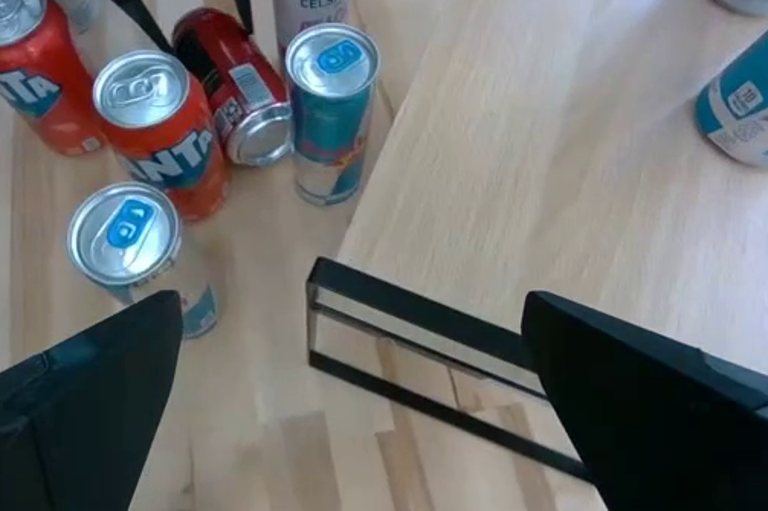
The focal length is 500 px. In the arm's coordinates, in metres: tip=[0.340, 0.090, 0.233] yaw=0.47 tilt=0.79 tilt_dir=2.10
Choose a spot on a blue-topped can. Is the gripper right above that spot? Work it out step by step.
Blue-topped can: pixel (753, 101)
Where the gripper would land: (354, 411)
Error right in the image ≈ 0.173 m
Error up in the image ≈ 0.111 m
Image right, in the arm's axes = (cos(yaw), sin(yaw)) = (cos(0.47), sin(0.47)) = (0.892, 0.453)
Image up, in the arm's axes = (-sin(yaw), cos(yaw)) = (-0.453, 0.892)
Move = error right * image right + error up * image up = 0.173 * (0.892, 0.453) + 0.111 * (-0.453, 0.892) = (0.104, 0.177) m
Goal = tip + move = (0.340, 0.090) + (0.104, 0.177) = (0.444, 0.267) m
Distance to move = sqrt(0.104^2 + 0.177^2) = 0.205 m
Lined up (within 0.02 m)? 0.205 >= 0.02, so no
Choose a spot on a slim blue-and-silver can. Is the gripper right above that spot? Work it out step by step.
Slim blue-and-silver can: pixel (332, 52)
Where the gripper would land: (354, 411)
Error right in the image ≈ -0.009 m
Error up in the image ≈ 0.176 m
Image right, in the arm's axes = (cos(yaw), sin(yaw)) = (cos(0.47), sin(0.47)) = (0.892, 0.453)
Image up, in the arm's axes = (-sin(yaw), cos(yaw)) = (-0.453, 0.892)
Move = error right * image right + error up * image up = -0.009 * (0.892, 0.453) + 0.176 * (-0.453, 0.892) = (-0.088, 0.153) m
Goal = tip + move = (0.340, 0.090) + (-0.088, 0.153) = (0.252, 0.243) m
Distance to move = sqrt((-0.088)^2 + 0.153^2) = 0.177 m
Lined up (within 0.02 m)? 0.177 >= 0.02, so no
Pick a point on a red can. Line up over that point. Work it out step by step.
Red can: pixel (12, 29)
Where the gripper would land: (354, 411)
Error right in the image ≈ -0.200 m
Error up in the image ≈ 0.204 m
Image right, in the arm's axes = (cos(yaw), sin(yaw)) = (cos(0.47), sin(0.47)) = (0.892, 0.453)
Image up, in the arm's axes = (-sin(yaw), cos(yaw)) = (-0.453, 0.892)
Move = error right * image right + error up * image up = -0.200 * (0.892, 0.453) + 0.204 * (-0.453, 0.892) = (-0.271, 0.091) m
Goal = tip + move = (0.340, 0.090) + (-0.271, 0.091) = (0.069, 0.181) m
Distance to move = sqrt((-0.271)^2 + 0.091^2) = 0.286 m
Lined up already (within 0.02 m)? 0.286 >= 0.02, so no
